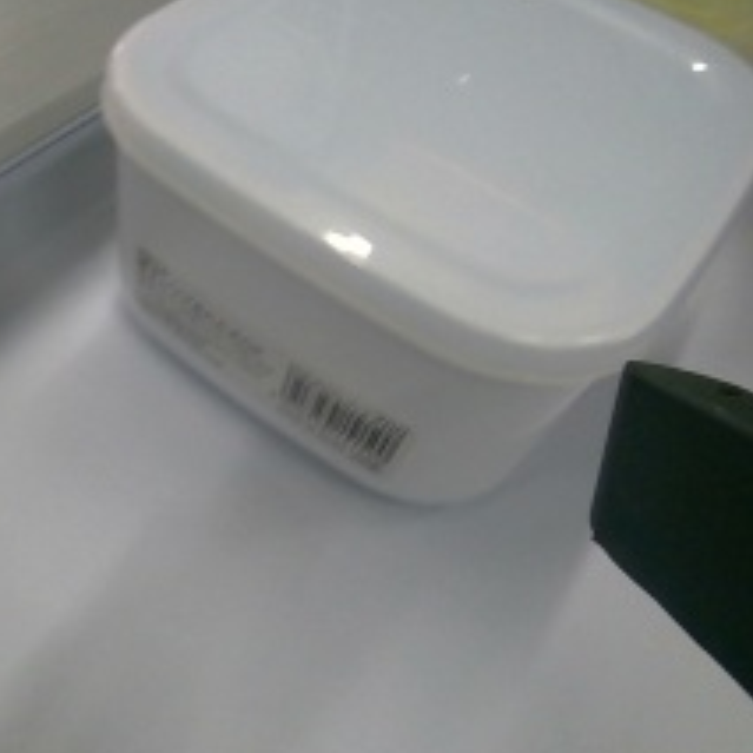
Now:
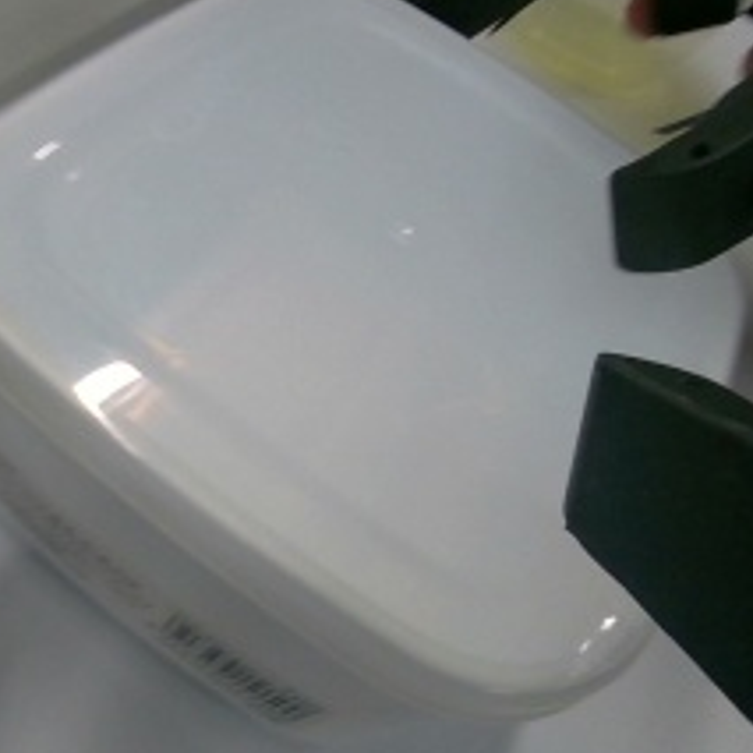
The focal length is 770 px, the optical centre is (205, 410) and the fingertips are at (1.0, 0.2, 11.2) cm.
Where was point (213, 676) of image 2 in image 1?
[322, 436]
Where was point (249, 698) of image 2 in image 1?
[351, 448]
